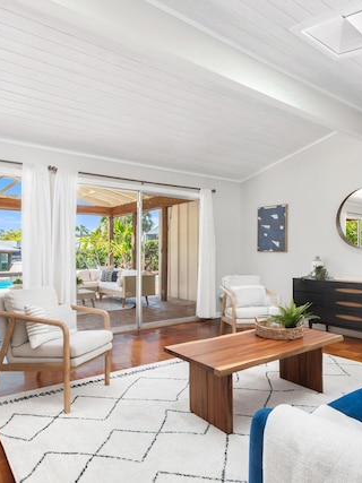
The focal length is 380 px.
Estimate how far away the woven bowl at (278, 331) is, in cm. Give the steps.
Endpoints: (254, 327), (302, 334)
Physical span ~ 39.3 cm
Span in pixels = sqrt((302 - 254)**2 + (334 - 327)**2) = 49 px
Distance from the camera = focal length * physical span / span in pixels = 380 * 39.3 / 49 = 304.8 cm
